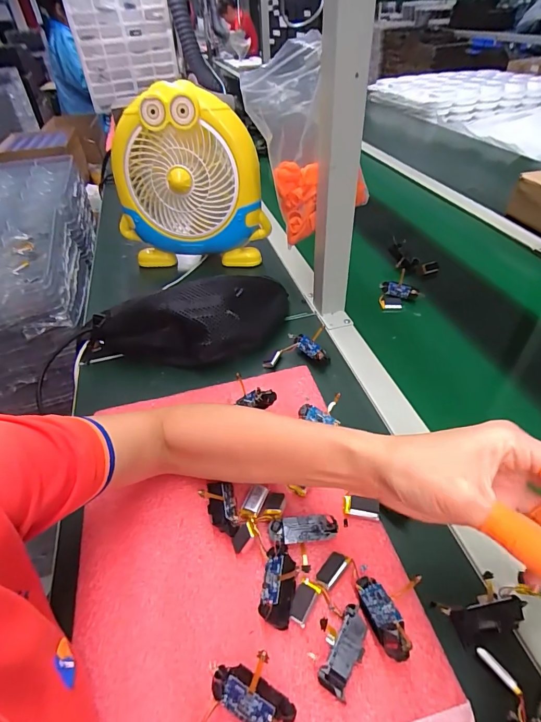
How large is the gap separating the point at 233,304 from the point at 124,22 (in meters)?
2.039

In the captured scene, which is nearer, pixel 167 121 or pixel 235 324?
pixel 235 324

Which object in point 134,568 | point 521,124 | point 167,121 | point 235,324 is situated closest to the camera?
point 134,568

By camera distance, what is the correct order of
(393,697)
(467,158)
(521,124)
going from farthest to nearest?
(521,124) → (467,158) → (393,697)

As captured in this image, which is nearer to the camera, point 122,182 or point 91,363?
point 91,363

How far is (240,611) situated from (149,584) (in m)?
0.078

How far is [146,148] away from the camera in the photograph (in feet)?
2.055

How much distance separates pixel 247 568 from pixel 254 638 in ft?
0.158

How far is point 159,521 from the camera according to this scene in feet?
1.176

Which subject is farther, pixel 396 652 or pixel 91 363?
pixel 91 363

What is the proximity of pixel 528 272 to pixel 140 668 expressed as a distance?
2.664 feet

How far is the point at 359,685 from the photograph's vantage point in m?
0.265

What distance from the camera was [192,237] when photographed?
68.5cm

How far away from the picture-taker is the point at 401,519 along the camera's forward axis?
359 mm

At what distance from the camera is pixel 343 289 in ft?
2.042

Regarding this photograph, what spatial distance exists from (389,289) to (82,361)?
1.544 ft

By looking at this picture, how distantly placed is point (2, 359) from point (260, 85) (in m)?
0.556

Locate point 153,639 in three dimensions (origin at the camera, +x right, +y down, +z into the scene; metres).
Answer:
(-0.087, 0.208, 0.292)

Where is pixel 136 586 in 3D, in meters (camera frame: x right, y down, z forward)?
(-0.110, 0.184, 0.319)

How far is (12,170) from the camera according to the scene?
997 millimetres

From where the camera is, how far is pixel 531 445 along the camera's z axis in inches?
8.28

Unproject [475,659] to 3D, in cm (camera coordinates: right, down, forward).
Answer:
(14.6, 21.2, 27.8)

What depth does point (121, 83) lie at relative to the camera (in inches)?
73.91
